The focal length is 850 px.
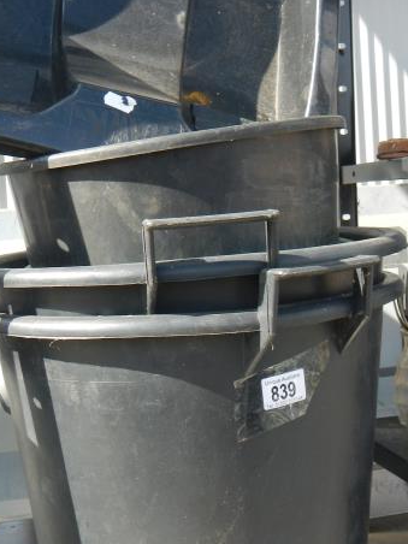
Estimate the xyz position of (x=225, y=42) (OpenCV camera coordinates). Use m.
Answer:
(0.04, -0.43, 1.58)

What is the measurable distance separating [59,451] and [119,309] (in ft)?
0.77

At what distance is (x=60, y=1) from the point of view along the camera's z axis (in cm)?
148

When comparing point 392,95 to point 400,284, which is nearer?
point 400,284

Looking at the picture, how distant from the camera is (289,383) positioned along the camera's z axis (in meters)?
1.15

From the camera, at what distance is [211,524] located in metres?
1.18

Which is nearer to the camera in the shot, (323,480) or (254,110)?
(323,480)

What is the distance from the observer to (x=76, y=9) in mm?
1485

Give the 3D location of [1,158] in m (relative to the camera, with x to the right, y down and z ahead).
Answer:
(-0.49, -0.28, 2.05)

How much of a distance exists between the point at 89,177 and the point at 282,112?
1.65 ft

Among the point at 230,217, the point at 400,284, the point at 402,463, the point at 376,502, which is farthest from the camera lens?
the point at 376,502

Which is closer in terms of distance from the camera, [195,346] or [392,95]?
[195,346]

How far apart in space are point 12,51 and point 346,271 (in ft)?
2.26

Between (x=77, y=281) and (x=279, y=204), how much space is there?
30cm

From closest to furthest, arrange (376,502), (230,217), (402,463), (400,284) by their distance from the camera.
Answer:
(230,217)
(400,284)
(402,463)
(376,502)

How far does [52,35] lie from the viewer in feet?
4.85

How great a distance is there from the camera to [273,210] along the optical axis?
3.55 feet

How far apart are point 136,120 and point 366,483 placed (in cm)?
70

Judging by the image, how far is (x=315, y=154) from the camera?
1218 mm

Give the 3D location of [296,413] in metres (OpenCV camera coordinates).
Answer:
(0.13, 0.19, 1.17)

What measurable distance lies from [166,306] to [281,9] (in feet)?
2.44

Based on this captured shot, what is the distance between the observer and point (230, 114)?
1.57m

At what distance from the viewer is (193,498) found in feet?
3.82
